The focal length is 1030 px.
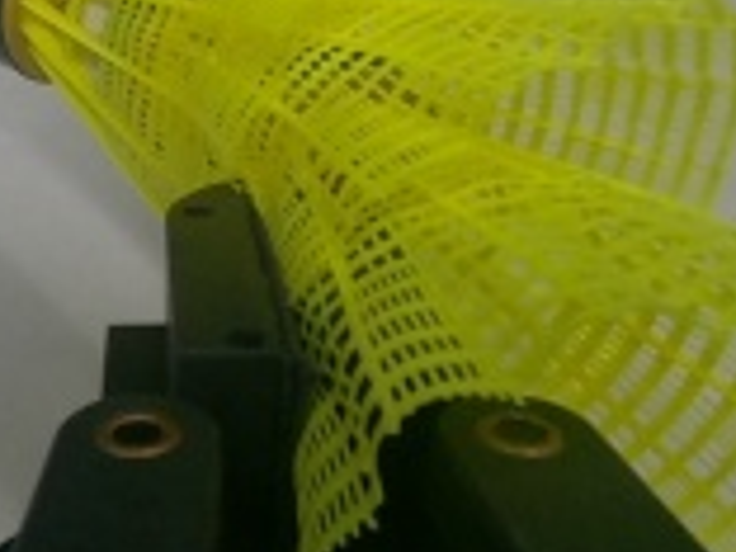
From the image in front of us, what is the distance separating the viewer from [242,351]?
7.5 centimetres

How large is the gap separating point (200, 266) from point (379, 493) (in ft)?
0.076

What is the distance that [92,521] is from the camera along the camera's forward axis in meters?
0.060

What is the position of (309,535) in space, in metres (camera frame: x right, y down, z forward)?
(-0.005, 0.020, 0.081)

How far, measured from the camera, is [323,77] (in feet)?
0.328

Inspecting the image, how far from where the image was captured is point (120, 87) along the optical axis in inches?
4.73

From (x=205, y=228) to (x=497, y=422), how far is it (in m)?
0.031

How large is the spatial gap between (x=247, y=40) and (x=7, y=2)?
45mm

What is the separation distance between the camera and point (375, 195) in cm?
9.2

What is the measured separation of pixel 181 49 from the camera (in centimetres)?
11.0

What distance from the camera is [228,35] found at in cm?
10.6

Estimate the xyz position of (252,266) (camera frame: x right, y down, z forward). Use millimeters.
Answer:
(-10, -1, 86)

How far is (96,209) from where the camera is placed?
196mm

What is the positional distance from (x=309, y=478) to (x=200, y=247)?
0.070 ft

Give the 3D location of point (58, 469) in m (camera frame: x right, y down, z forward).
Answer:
(-0.020, 0.012, 0.064)

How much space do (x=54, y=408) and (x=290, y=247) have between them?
0.092m

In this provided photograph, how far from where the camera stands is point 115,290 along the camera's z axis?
0.185 metres
